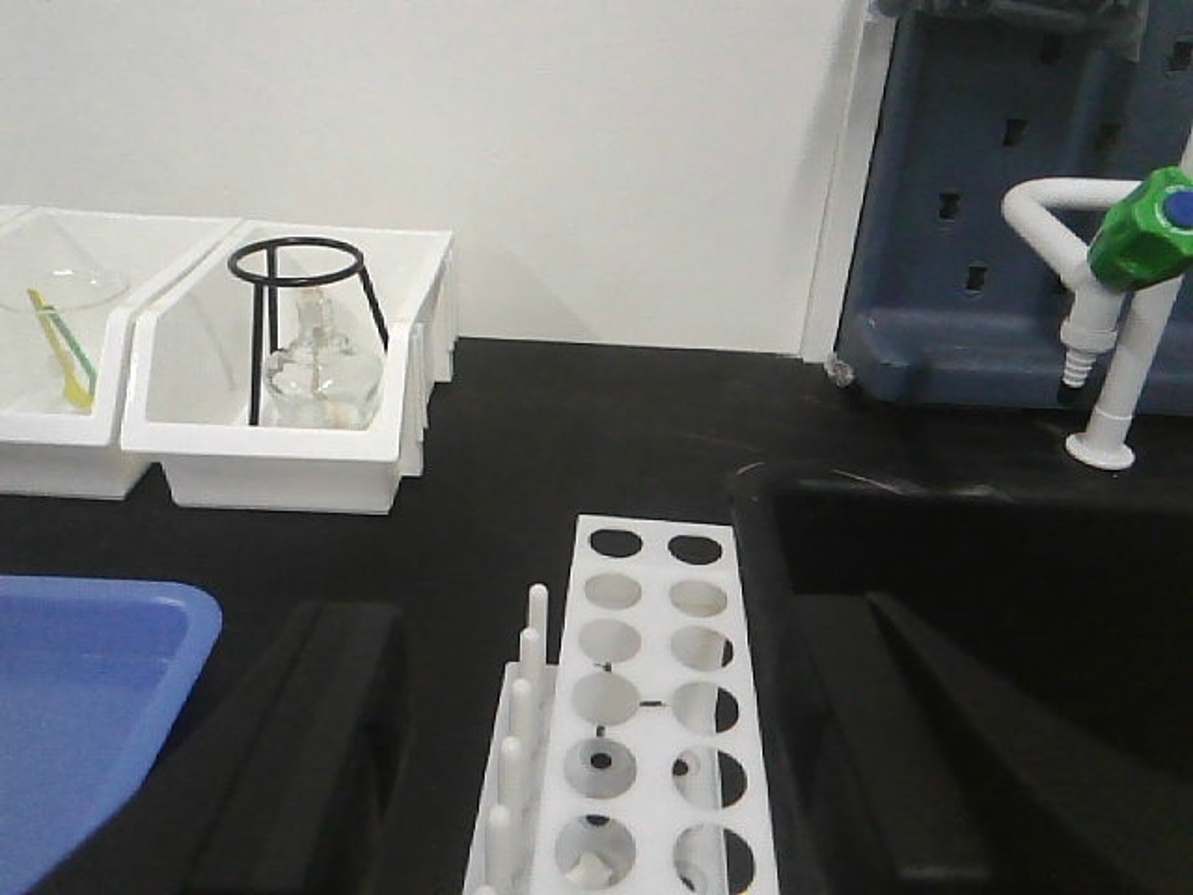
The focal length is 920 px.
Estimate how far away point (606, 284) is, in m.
0.774
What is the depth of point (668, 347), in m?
0.799
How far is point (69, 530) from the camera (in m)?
0.538
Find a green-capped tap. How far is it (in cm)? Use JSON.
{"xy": [1141, 250], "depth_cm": 39.6}
